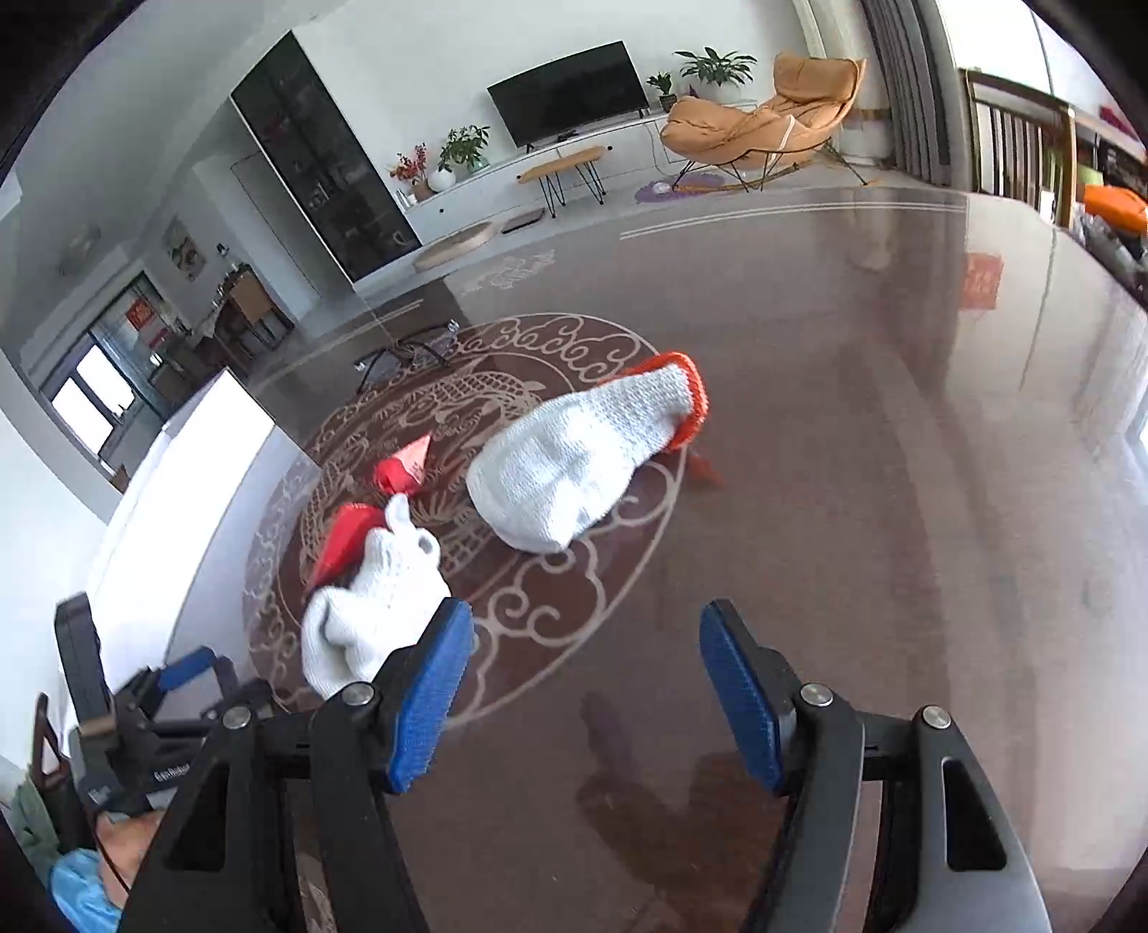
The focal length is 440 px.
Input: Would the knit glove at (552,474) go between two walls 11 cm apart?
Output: Yes.
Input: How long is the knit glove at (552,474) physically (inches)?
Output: Roughly 4.3 in.
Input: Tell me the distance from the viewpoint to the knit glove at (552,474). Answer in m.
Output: Roughly 0.174 m.
